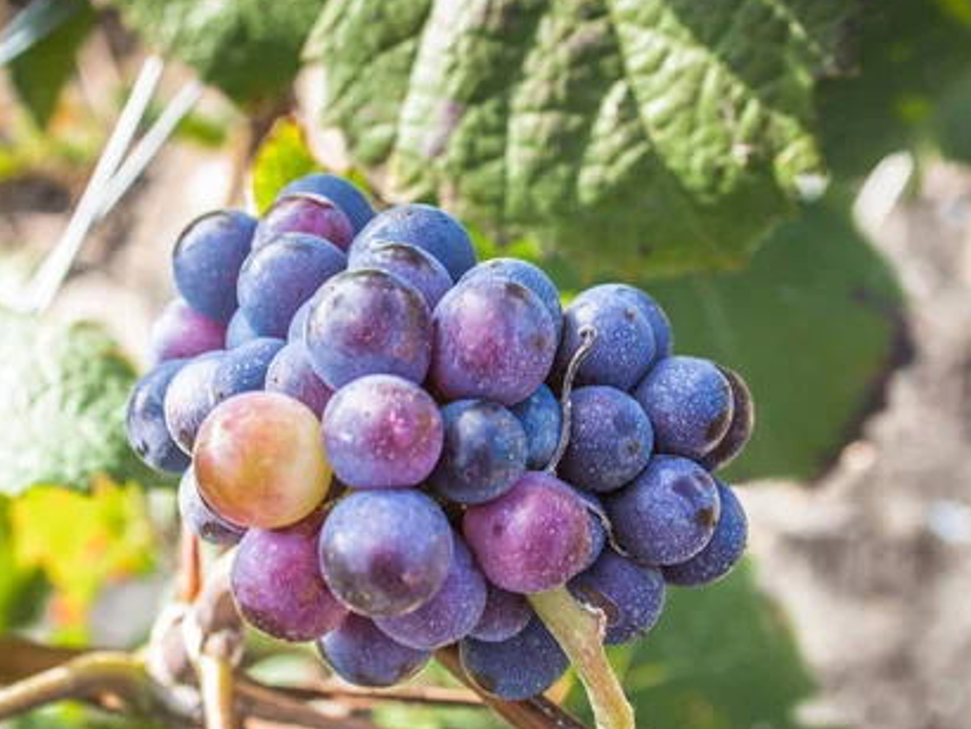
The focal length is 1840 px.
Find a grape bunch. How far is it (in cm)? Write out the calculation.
Pixel: (432, 439)
Edges: (152, 334), (740, 552)
Size in the image = sqrt((740 - 152)^2 + (552 - 334)^2) = 627 px
Actual size: about 8.0 cm
Depth = focal length * actual size / size in the image = 1840 * 8.0 / 627 = 23.5 cm
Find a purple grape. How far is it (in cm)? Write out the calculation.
Pixel: (387, 550)
Edges: (325, 576), (448, 524)
Size in the image = sqrt((448 - 325)^2 + (576 - 524)^2) = 134 px
Actual size: about 1.6 cm
Depth = focal length * actual size / size in the image = 1840 * 1.6 / 134 = 22.0 cm
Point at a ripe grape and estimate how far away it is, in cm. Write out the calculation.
Pixel: (261, 460)
Edges: (221, 403), (304, 517)
Size in the image = sqrt((304 - 221)^2 + (517 - 403)^2) = 141 px
Actual size: about 1.7 cm
Depth = focal length * actual size / size in the image = 1840 * 1.7 / 141 = 22.2 cm
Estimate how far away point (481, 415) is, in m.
0.227
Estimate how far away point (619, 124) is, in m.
0.335
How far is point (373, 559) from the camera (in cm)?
21.8
